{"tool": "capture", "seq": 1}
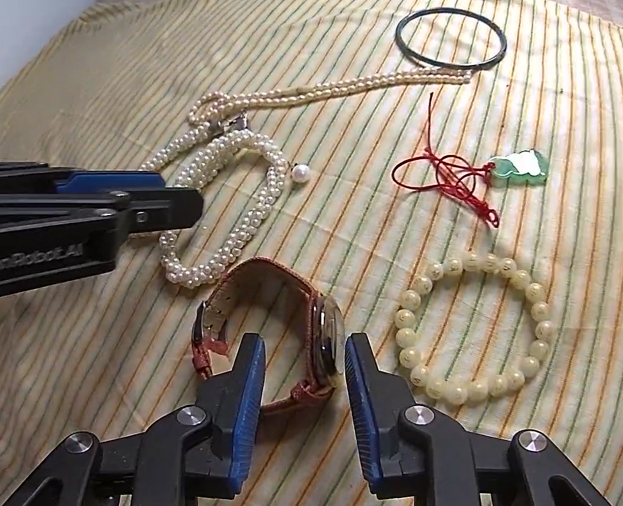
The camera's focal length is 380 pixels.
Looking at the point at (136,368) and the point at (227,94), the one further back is the point at (227,94).
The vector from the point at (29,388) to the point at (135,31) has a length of thirty-two centimetres.
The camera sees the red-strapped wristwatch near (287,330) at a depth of fifteen centimetres.
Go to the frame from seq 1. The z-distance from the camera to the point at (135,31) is twenty-nine centimetres.
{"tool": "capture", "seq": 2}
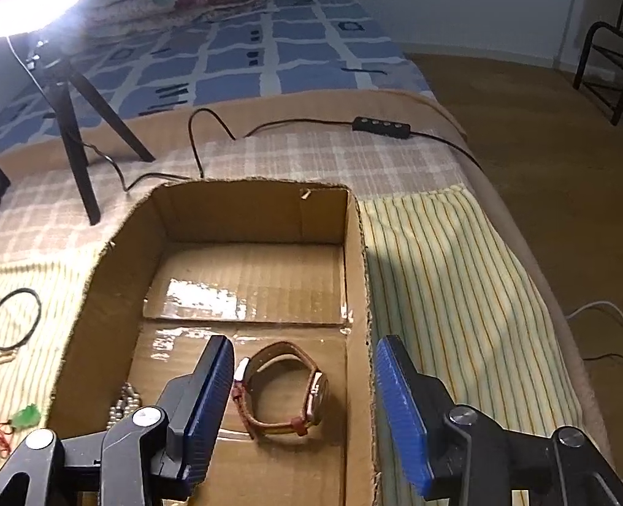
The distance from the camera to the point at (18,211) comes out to thirty-eight centimetres.
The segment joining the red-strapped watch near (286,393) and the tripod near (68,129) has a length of thirty-three centimetres.
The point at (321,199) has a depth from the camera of twenty-eight centimetres.
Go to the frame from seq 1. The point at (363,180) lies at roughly seventeen centimetres from the camera.
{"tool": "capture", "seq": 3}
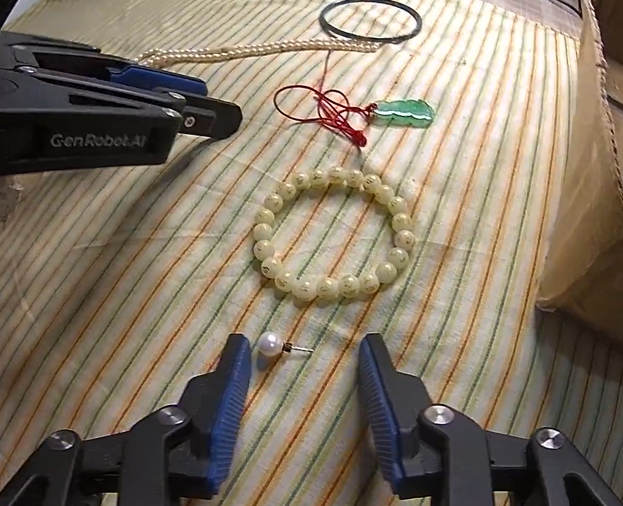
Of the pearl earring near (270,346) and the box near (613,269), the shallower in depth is the box.
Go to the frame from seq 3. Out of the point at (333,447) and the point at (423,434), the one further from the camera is the point at (333,447).
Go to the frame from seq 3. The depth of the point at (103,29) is twenty-six centimetres.
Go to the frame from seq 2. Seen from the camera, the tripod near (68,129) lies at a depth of thirty-one centimetres.
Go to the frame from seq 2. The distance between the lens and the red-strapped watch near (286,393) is twenty-three centimetres.
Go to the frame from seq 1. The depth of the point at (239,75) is twenty-two centimetres.
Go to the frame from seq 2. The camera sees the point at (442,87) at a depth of one hundred twenty-five centimetres.
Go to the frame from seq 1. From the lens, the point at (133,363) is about sixteen centimetres away.
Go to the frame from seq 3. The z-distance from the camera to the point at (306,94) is eighteen centimetres.
